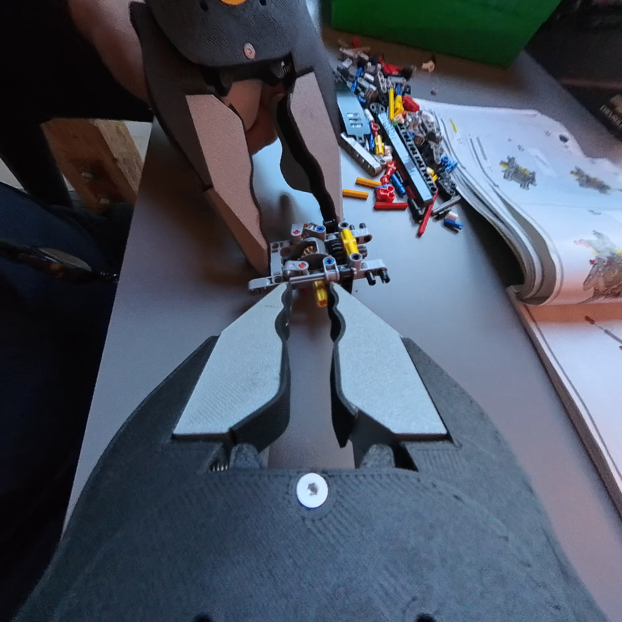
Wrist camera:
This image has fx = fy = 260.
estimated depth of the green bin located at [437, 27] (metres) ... 0.342
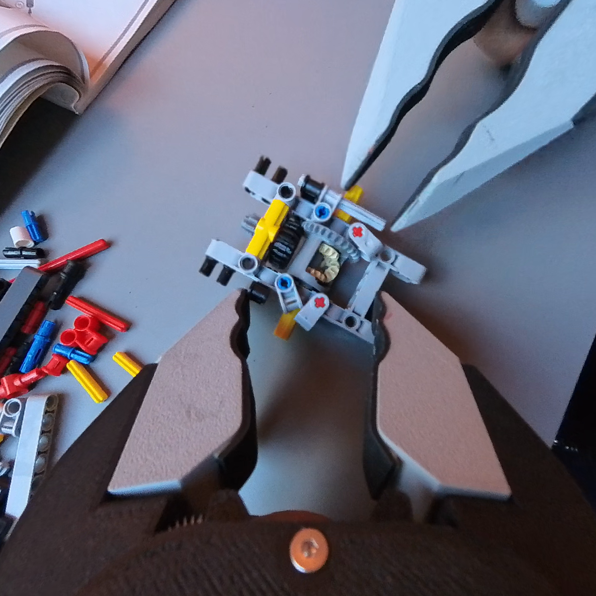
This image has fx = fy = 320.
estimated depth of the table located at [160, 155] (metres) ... 0.184
